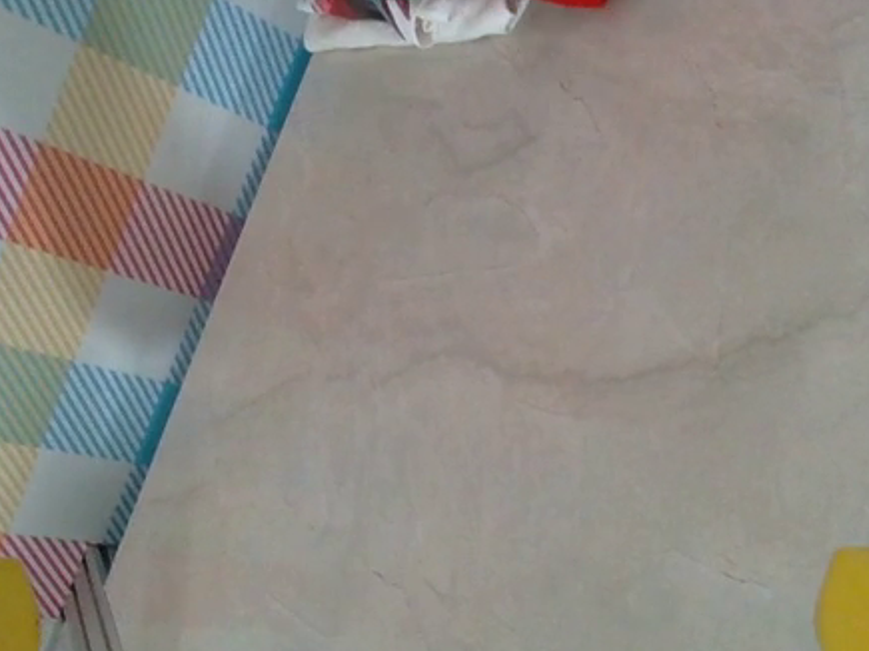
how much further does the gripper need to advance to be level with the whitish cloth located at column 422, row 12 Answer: 0.412 m
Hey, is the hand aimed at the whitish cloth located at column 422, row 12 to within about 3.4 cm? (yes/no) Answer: yes
